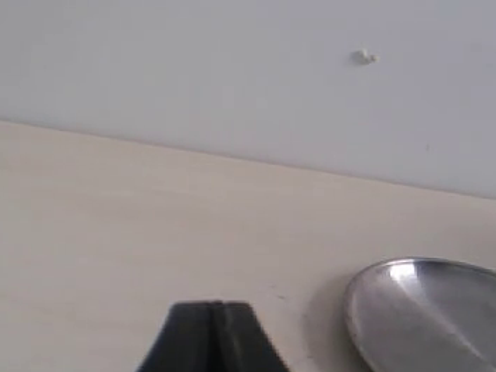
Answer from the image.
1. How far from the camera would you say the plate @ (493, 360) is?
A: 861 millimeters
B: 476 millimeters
B
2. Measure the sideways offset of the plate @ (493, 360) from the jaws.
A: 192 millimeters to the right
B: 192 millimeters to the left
A
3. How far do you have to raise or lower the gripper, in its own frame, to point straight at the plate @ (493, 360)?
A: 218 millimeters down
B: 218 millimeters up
A
